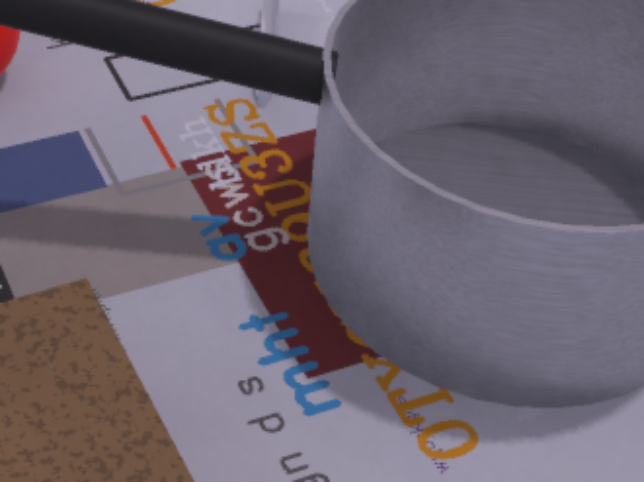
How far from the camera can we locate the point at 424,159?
0.651m

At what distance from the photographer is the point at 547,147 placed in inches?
26.16

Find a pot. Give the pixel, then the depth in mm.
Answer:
[492,127], 671 mm

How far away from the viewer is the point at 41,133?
25.34 inches

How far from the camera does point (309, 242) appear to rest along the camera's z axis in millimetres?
603
